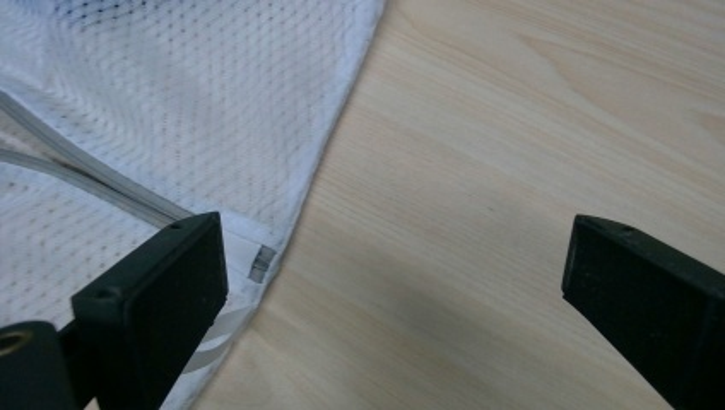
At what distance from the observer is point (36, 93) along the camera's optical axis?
7.43 inches

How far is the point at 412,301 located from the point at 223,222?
90 millimetres

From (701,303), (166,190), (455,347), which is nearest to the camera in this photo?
(701,303)

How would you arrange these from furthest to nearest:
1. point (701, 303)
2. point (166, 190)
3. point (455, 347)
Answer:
1. point (166, 190)
2. point (455, 347)
3. point (701, 303)

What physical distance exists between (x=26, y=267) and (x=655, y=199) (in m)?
0.280

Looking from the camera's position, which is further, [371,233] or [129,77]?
[129,77]

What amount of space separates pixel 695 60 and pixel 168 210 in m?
0.256

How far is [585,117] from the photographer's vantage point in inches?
6.70

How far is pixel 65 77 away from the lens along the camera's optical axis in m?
0.189

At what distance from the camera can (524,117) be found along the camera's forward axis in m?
0.172

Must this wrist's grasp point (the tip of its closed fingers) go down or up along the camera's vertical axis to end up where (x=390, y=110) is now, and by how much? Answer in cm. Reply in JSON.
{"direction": "up", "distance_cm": 5.2}

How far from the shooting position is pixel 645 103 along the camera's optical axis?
0.170m

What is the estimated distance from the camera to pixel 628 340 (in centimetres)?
7.5

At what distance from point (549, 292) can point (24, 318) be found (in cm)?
22.4

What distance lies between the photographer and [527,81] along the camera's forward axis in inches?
6.96

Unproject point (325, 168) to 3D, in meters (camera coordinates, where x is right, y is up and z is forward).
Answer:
(-0.017, 0.017, 0.172)

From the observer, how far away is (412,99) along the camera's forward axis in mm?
178

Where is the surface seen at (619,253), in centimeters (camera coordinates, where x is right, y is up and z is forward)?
(5.3, -1.0, 7.6)

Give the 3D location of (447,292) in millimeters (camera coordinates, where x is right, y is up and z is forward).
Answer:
(35, -37, 154)

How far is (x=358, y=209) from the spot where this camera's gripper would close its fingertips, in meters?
0.055

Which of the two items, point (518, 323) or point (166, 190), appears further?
point (166, 190)

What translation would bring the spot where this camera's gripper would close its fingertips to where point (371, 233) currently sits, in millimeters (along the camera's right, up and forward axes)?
(-4, -6, 51)

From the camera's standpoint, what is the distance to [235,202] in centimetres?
17.0

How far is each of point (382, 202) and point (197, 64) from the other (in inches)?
4.68

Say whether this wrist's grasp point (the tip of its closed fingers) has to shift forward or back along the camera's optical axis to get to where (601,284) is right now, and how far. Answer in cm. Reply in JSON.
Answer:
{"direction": "back", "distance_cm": 3.2}

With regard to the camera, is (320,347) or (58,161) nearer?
(320,347)

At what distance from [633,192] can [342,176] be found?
0.417ft
